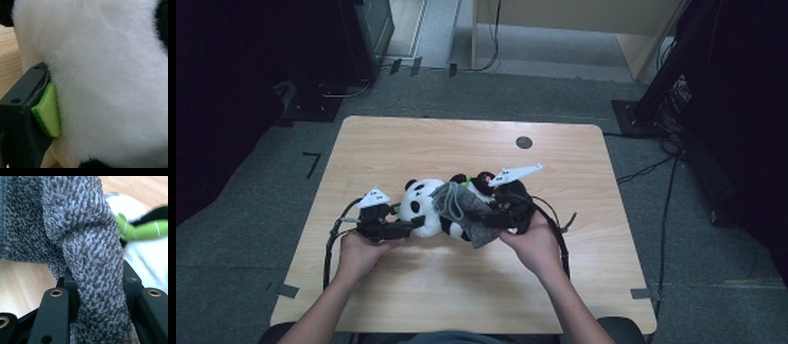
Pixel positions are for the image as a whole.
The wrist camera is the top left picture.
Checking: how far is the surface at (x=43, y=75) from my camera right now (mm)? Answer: Roughly 89 millimetres.
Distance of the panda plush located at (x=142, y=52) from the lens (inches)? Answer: It's 3.3 inches away.
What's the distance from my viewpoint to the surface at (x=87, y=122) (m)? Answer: Close to 0.081 metres.
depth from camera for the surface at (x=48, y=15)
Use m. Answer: About 0.103 metres.
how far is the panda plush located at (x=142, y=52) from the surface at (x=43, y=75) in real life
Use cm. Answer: About 3.8 centimetres, straight-line.
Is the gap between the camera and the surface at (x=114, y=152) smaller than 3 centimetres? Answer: No
